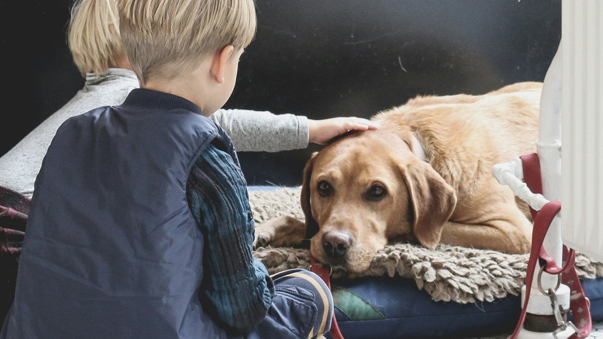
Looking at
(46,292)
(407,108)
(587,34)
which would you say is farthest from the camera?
(407,108)

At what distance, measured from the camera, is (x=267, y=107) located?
3.57 meters

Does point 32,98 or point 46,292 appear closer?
point 46,292

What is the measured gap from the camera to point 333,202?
102 inches

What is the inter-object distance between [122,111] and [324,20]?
1.92 meters

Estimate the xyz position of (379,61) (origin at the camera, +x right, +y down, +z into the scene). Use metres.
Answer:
(0.29, -0.41, 3.67)

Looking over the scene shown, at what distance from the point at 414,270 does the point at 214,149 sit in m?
0.84

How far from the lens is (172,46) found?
1.78 meters

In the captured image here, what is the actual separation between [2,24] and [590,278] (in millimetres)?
2029

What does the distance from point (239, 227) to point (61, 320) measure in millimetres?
357

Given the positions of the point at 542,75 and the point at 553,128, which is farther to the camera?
the point at 542,75

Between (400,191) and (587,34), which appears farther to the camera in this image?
(400,191)

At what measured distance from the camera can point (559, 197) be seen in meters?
2.30

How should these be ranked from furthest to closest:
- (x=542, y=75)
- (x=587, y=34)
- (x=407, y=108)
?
(x=542, y=75)
(x=407, y=108)
(x=587, y=34)

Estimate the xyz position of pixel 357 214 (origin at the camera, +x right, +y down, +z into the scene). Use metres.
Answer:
(0.15, 0.12, 2.54)

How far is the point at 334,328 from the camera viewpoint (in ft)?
7.51

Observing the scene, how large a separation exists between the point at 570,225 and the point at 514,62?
1706 millimetres

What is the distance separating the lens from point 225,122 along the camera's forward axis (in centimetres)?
261

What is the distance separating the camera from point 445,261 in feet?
7.96

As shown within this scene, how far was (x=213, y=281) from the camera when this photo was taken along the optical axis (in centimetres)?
176

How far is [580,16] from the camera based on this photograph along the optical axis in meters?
2.11

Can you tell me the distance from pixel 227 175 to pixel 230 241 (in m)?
0.12

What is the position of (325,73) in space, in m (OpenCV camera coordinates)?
(0.09, -0.36, 3.61)
